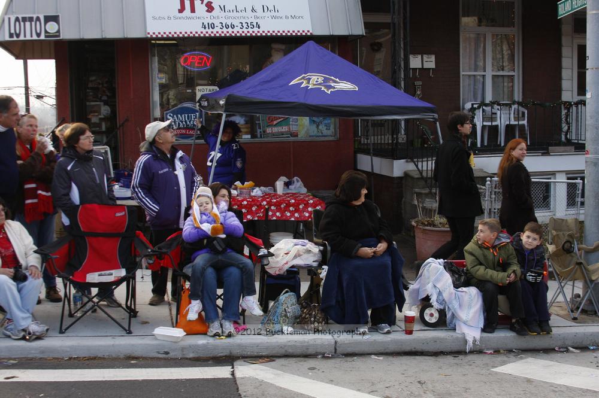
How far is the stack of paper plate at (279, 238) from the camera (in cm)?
854.7
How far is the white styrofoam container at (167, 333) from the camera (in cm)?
549.2
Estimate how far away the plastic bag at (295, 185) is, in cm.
935.9
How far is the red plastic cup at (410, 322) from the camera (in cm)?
571.9
